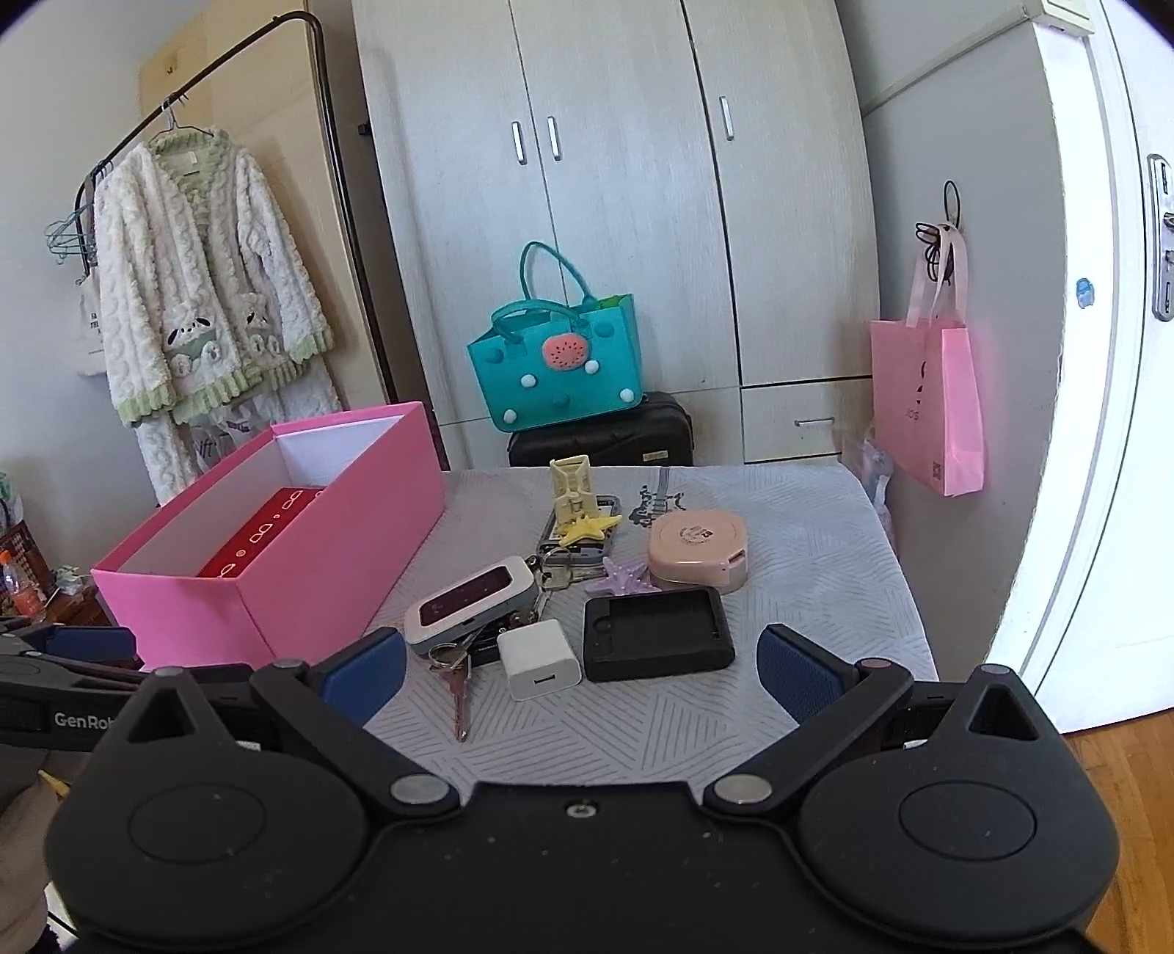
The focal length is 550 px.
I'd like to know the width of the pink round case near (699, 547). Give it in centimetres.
Looks like 7.0 centimetres.
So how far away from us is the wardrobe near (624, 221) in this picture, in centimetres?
101.7 centimetres, roughly.
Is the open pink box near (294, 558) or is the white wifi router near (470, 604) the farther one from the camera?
The white wifi router is more distant.
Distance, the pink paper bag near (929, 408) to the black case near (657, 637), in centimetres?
roughly 70.2 centimetres
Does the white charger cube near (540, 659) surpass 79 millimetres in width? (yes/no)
no
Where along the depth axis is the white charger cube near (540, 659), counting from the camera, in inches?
The depth is 12.0 inches.
